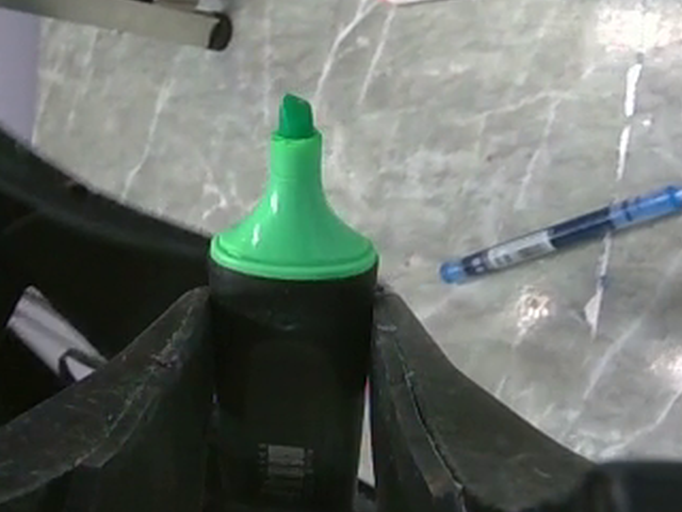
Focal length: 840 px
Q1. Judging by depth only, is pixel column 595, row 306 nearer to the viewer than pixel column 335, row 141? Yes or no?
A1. Yes.

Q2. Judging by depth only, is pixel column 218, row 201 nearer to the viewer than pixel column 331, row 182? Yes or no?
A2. No.

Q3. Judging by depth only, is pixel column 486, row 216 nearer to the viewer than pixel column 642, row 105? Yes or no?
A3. No.

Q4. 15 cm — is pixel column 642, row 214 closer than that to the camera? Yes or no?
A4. No.

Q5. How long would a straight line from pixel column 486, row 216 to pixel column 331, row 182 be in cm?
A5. 10 cm.

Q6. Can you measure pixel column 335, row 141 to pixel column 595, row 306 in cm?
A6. 16 cm.

